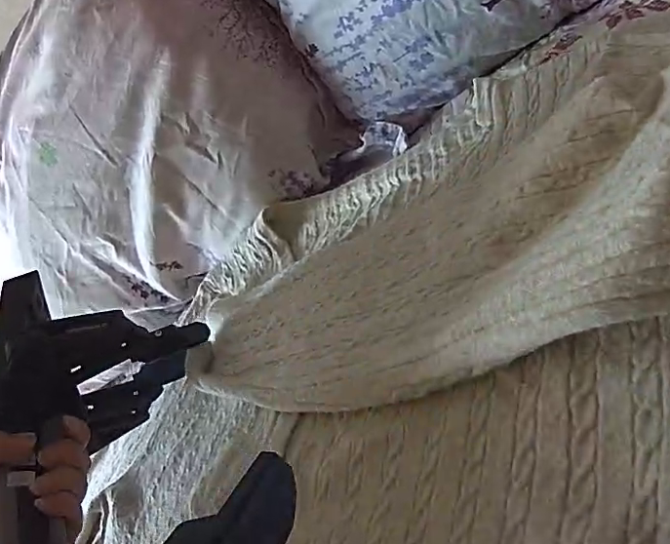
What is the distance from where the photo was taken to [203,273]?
54.0cm

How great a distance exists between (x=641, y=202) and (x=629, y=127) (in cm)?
6.7

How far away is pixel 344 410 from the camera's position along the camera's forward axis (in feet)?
0.817

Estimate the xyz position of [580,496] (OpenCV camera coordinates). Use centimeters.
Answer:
(6.1, 5.8, 13.7)

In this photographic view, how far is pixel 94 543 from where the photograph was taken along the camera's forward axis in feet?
1.277

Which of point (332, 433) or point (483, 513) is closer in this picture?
point (483, 513)

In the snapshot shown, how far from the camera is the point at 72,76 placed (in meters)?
0.441

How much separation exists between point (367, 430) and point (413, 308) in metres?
0.056

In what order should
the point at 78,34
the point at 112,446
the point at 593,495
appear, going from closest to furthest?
the point at 593,495, the point at 78,34, the point at 112,446

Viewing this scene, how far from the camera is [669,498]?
11.5 centimetres

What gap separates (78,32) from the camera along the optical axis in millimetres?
426

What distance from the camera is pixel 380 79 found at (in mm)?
401

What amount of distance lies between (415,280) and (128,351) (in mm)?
216

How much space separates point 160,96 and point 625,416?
0.395 meters

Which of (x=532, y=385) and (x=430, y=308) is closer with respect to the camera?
(x=532, y=385)

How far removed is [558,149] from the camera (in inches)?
9.51

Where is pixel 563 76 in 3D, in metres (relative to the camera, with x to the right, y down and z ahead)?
(0.116, -0.106, 0.290)
